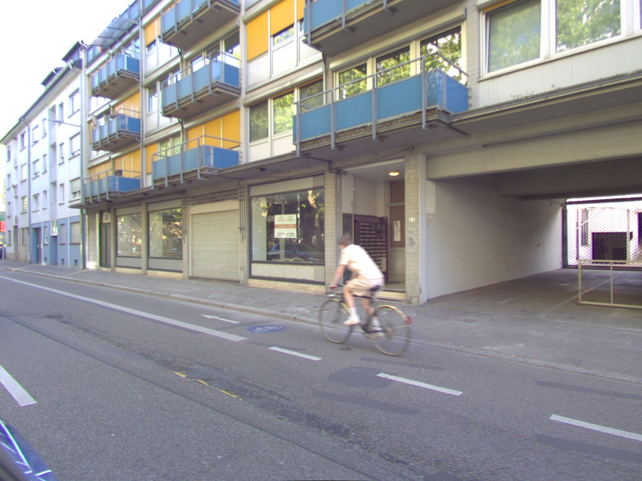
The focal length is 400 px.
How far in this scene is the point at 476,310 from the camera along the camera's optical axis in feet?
26.7

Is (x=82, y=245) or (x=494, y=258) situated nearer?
(x=494, y=258)

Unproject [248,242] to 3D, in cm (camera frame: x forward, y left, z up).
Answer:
(1354, 244, -6)

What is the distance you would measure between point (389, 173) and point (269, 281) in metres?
5.05

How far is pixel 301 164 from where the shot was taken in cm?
1112

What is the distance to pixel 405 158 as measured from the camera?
950 cm

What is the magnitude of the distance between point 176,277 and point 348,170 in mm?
9763

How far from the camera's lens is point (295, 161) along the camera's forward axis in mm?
10708

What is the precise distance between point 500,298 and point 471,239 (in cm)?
224

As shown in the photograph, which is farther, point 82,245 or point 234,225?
point 82,245

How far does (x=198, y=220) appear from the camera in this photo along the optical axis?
1578 cm

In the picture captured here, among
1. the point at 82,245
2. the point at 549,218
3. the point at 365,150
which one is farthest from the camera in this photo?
the point at 82,245

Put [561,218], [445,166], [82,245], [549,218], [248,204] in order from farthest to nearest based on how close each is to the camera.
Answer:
[82,245] → [561,218] → [549,218] → [248,204] → [445,166]

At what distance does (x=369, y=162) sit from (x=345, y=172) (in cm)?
100

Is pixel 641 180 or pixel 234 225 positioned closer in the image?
pixel 641 180

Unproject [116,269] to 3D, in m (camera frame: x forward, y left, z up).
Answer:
(21.65, 10.91, -1.50)

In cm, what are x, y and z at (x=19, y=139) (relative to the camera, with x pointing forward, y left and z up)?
(3888, 2891, 940)

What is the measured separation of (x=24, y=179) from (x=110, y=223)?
74.9 ft

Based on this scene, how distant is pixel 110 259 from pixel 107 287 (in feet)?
22.4

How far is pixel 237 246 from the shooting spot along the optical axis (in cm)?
1400

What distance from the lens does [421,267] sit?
29.0 ft

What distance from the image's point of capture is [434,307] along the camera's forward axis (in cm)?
863

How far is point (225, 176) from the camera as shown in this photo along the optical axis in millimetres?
12897
